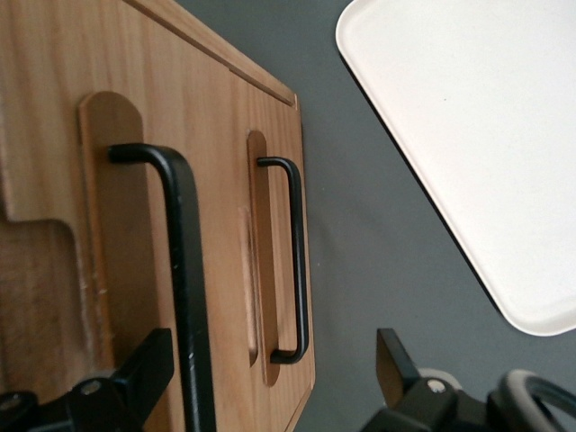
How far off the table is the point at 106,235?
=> 28.5 cm
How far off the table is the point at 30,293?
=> 31.0 cm
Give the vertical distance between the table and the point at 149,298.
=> 26.7 cm
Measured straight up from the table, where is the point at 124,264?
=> 27.8 cm
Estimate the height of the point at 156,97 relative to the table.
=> 24.6 cm
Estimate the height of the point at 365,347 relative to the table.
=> 0.0 cm
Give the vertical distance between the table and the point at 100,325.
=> 29.2 cm
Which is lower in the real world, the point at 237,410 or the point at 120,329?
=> the point at 237,410
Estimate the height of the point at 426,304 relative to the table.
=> 0.0 cm
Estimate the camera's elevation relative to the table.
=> 38.6 cm
